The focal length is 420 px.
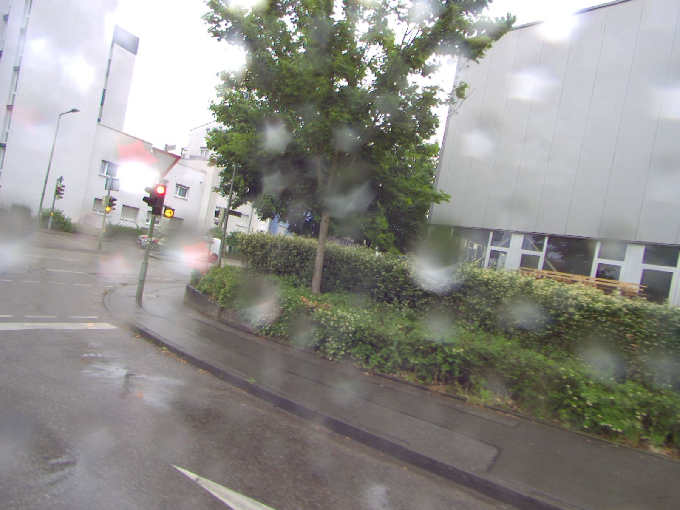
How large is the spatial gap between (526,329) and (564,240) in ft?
43.2

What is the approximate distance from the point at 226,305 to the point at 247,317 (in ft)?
3.55

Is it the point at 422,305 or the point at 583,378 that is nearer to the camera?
the point at 583,378

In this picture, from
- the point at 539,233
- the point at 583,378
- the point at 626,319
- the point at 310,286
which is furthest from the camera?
the point at 539,233

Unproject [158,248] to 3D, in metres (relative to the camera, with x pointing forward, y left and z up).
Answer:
(29.67, 13.15, 0.45)

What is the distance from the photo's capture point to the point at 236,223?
48623mm

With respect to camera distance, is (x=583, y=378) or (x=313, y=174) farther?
(x=313, y=174)

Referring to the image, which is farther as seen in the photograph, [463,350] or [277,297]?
[277,297]

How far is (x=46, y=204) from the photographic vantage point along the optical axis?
1250 inches

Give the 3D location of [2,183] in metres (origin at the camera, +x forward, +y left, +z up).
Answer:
(29.13, 24.43, 4.99)

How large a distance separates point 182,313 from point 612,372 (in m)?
8.56

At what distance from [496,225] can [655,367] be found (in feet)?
38.7

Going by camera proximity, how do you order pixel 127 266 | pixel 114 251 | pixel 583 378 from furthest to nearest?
pixel 114 251 → pixel 127 266 → pixel 583 378

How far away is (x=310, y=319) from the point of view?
7.51 m

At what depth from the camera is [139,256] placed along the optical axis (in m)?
26.6

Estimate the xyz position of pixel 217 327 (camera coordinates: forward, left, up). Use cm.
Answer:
(860, 257, -146)

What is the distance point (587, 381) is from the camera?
5.05 m

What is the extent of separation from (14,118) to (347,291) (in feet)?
108

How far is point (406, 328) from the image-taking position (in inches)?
281

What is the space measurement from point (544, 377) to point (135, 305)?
30.7ft

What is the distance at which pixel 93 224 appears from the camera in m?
35.1

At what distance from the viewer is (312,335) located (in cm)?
705

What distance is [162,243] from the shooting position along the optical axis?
30.0m
